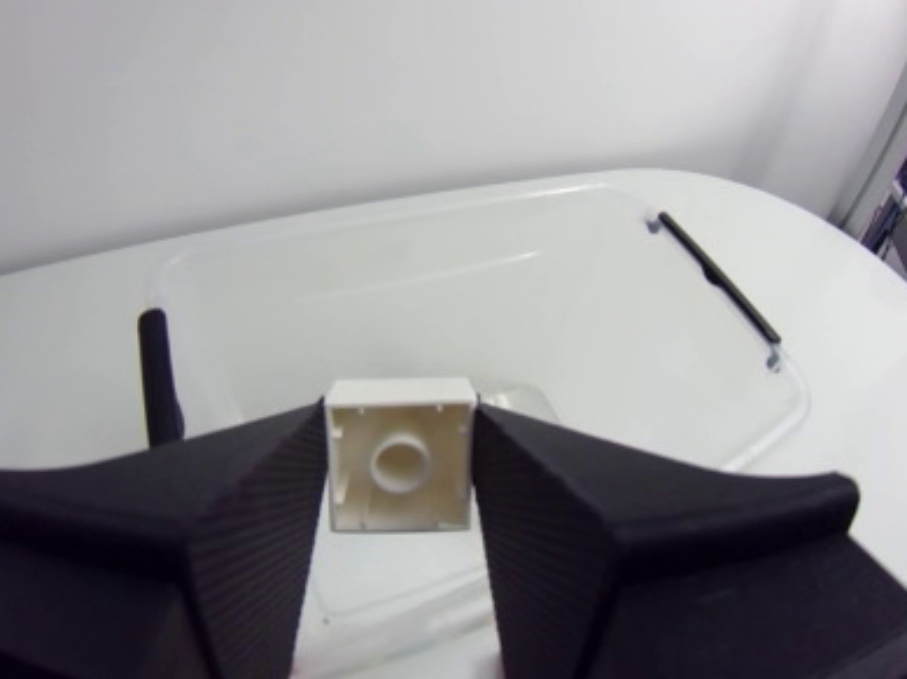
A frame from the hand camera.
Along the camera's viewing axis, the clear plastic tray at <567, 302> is 14.0 inches out.
